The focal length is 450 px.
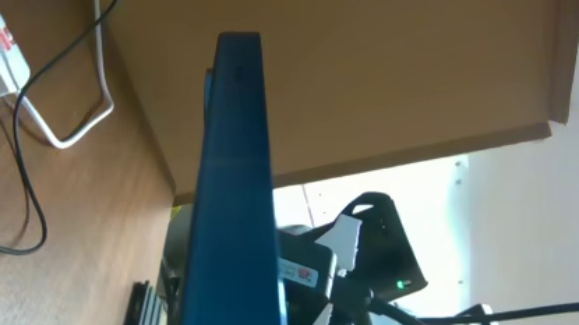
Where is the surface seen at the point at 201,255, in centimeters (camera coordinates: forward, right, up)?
(8.1, -1.6, -1.7)

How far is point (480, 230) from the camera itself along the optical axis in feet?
10.522

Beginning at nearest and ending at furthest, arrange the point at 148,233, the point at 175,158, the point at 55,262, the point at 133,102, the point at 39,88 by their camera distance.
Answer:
the point at 55,262 < the point at 39,88 < the point at 148,233 < the point at 133,102 < the point at 175,158

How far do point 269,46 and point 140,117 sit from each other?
277 mm

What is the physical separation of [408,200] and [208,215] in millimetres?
3079

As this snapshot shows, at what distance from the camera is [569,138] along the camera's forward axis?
2858 mm

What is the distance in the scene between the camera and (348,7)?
0.784 m

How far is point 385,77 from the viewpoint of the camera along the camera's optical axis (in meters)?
0.852

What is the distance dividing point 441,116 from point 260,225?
0.868 metres

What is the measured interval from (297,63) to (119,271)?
18.52 inches

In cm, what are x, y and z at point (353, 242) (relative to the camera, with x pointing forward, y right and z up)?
(21.7, 3.0, -3.8)

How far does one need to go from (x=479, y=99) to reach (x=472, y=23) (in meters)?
0.149

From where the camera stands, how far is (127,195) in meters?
0.702

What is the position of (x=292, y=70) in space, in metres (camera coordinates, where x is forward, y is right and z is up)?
(0.839, 0.003, 0.167)

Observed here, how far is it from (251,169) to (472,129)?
0.897m

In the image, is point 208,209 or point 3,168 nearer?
point 208,209

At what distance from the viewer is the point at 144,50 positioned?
32.07 inches

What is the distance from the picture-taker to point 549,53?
841mm

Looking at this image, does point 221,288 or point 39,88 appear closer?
point 221,288

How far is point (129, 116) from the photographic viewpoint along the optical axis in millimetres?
790

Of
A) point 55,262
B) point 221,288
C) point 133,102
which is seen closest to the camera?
point 221,288

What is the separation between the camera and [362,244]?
0.917 ft

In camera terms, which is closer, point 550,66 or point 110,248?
point 110,248
